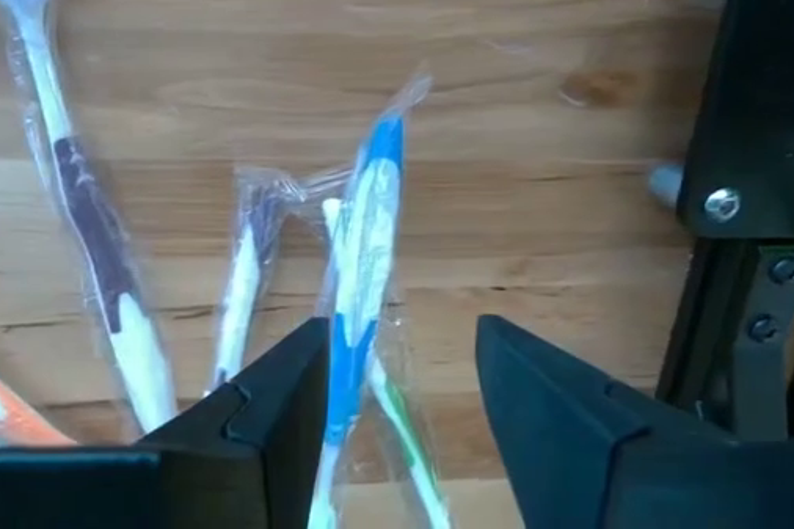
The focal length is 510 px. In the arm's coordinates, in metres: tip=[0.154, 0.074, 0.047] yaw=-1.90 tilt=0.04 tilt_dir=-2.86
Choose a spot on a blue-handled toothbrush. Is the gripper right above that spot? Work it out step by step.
Blue-handled toothbrush: pixel (361, 262)
Where the gripper would land: (394, 246)
Offset right in the picture ≈ -0.011 m
Offset up in the picture ≈ -0.006 m
Picture right, in the arm's axes = (cos(yaw), sin(yaw)) = (cos(-1.90), sin(-1.90)) = (-0.323, -0.946)
Picture up, in the arm's axes = (-sin(yaw), cos(yaw)) = (0.946, -0.323)
Move = offset right × picture right + offset up × picture up = -0.011 × (-0.323, -0.946) + (-0.006) × (0.946, -0.323) = (-0.002, 0.012) m
Goal = tip + move = (0.154, 0.074) + (-0.002, 0.012) = (0.152, 0.086) m
Length of the move = √((-0.002)² + 0.012²) = 0.012 m
Lined up (within 0.02 m)? 0.012 < 0.02, so yes
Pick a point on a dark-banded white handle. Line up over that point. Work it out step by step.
Dark-banded white handle: pixel (88, 231)
Where the gripper would land: (394, 246)
Offset right in the picture ≈ -0.098 m
Offset up in the picture ≈ 0.000 m
Picture right, in the arm's axes = (cos(yaw), sin(yaw)) = (cos(-1.90), sin(-1.90)) = (-0.323, -0.946)
Picture up, in the arm's axes = (-sin(yaw), cos(yaw)) = (0.946, -0.323)
Move = offset right × picture right + offset up × picture up = -0.098 × (-0.323, -0.946) + 0.000 × (0.946, -0.323) = (0.032, 0.093) m
Goal = tip + move = (0.154, 0.074) + (0.032, 0.093) = (0.186, 0.167) m
Length of the move = √(0.032² + 0.093²) = 0.098 m
Lined up before the move (within 0.02 m)? 0.098 ≥ 0.02, so no
